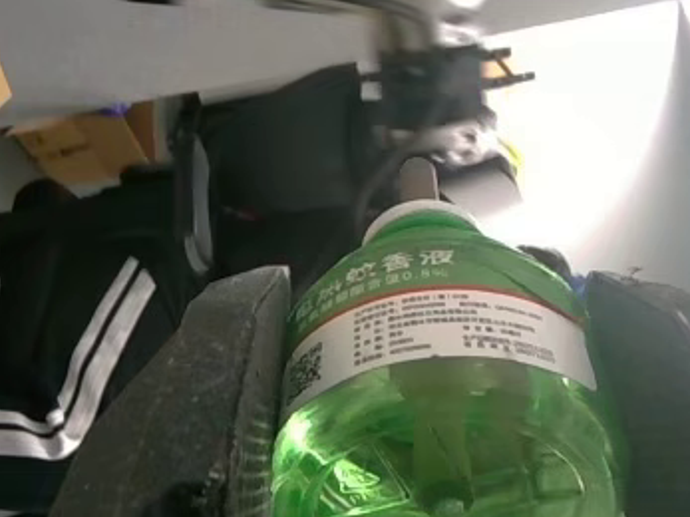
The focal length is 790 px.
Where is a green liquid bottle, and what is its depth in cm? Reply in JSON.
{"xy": [450, 450], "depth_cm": 8.3}
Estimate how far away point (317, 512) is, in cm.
9.0
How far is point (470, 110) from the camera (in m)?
0.353
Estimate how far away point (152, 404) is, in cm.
7.0
